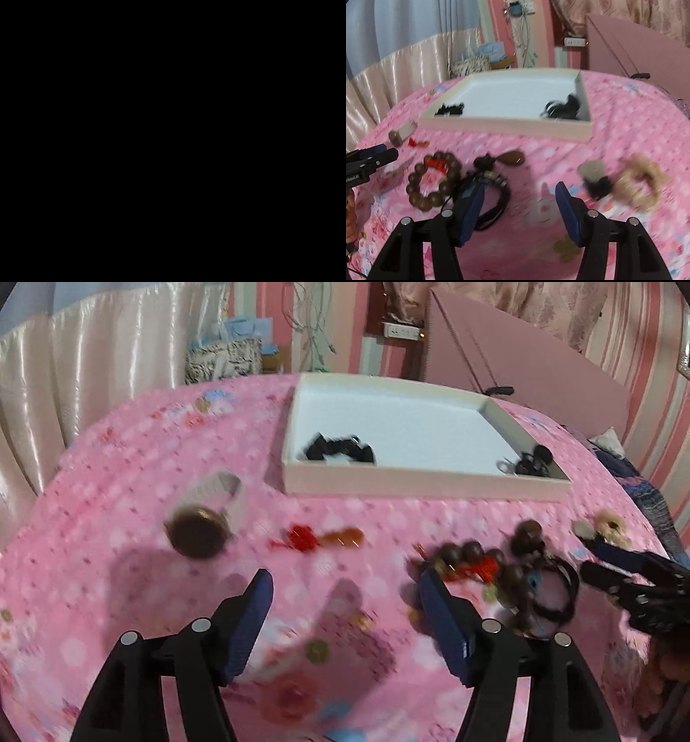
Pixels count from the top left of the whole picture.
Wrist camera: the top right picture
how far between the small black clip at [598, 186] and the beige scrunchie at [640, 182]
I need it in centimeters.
6.5 cm
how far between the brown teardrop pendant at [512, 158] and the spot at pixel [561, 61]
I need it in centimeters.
105.2 cm
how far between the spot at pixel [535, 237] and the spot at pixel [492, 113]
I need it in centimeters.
22.7 cm
